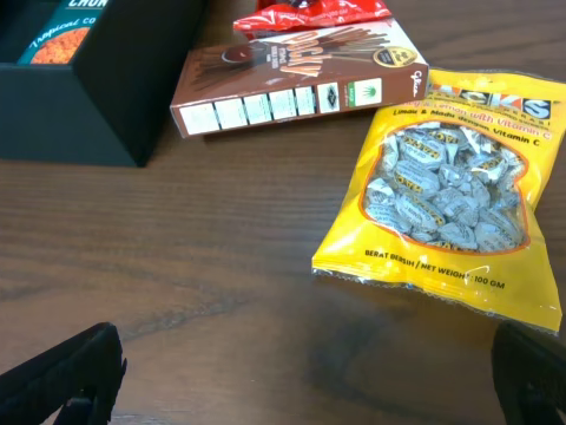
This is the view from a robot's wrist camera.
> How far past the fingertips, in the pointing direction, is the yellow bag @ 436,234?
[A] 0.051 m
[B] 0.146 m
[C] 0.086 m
[C]
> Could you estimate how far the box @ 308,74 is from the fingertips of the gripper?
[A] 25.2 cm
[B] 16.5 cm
[B]
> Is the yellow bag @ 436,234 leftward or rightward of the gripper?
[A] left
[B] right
[B]
